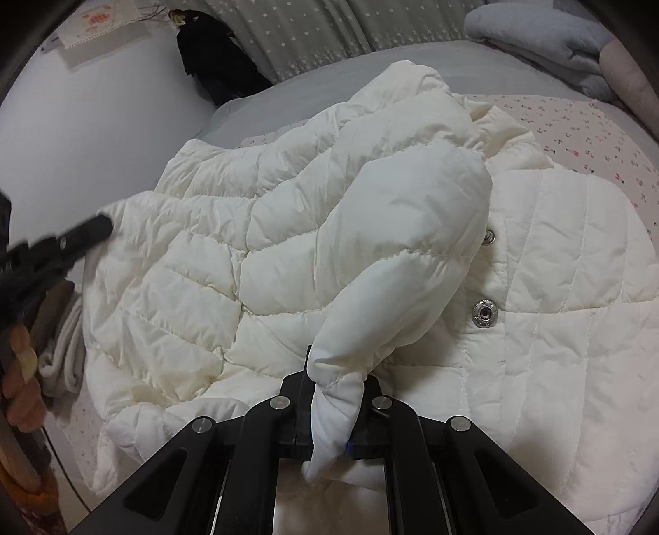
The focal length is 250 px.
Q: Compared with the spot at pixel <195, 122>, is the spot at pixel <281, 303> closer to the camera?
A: yes
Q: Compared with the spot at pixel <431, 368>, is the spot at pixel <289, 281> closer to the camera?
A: no
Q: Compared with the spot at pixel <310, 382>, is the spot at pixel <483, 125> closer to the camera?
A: no
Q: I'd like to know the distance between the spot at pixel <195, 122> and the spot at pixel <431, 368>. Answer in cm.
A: Estimated: 222.8 cm.
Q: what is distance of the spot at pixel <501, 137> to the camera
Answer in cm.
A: That's 13.1 cm.
